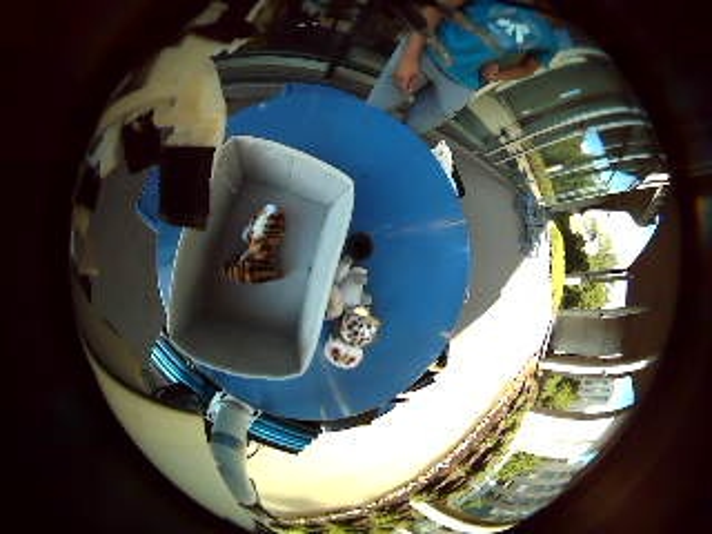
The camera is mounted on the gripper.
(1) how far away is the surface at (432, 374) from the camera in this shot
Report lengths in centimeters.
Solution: approximately 112.3 cm
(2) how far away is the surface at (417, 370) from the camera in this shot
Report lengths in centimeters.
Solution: approximately 50.4 cm
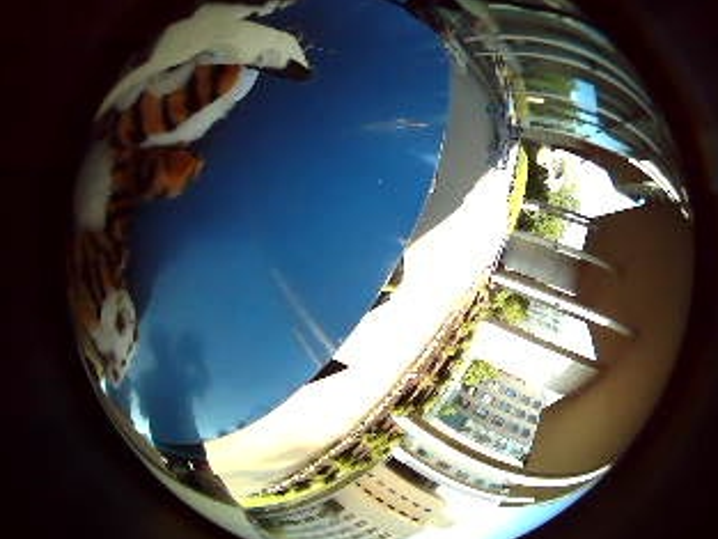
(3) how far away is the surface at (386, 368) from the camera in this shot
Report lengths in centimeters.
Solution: approximately 269.1 cm
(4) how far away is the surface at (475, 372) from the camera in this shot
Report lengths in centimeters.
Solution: approximately 607.2 cm
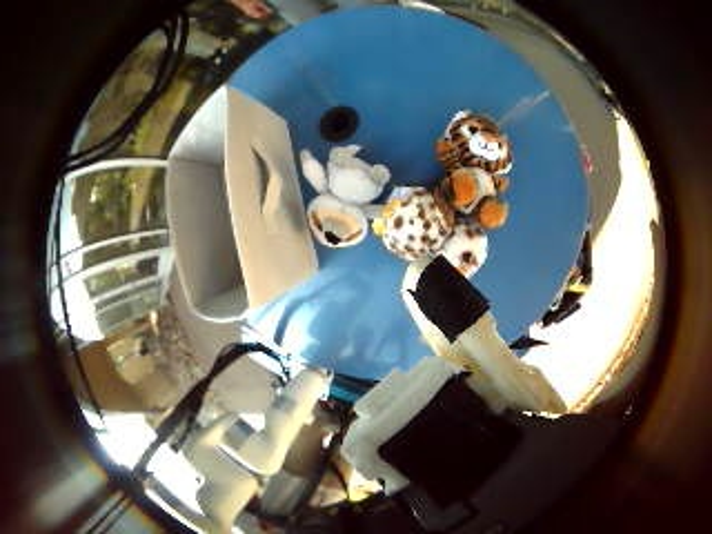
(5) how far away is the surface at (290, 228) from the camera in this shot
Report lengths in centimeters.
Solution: approximately 25.5 cm
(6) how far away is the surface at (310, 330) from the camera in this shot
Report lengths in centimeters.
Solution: approximately 36.2 cm
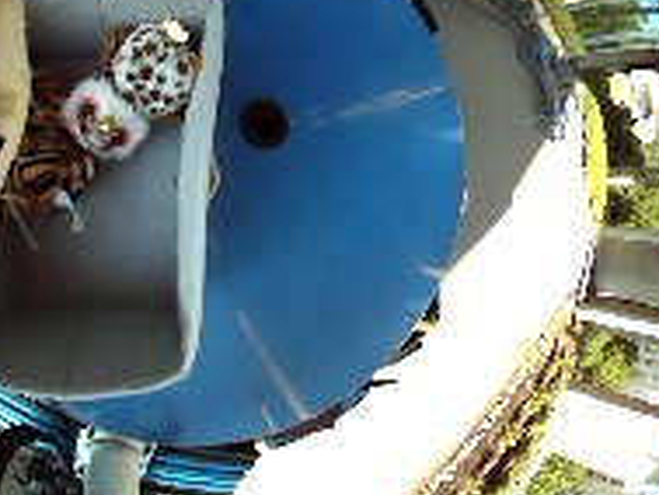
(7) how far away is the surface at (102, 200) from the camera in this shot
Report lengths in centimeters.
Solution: approximately 22.9 cm
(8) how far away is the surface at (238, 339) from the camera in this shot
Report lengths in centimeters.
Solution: approximately 36.8 cm
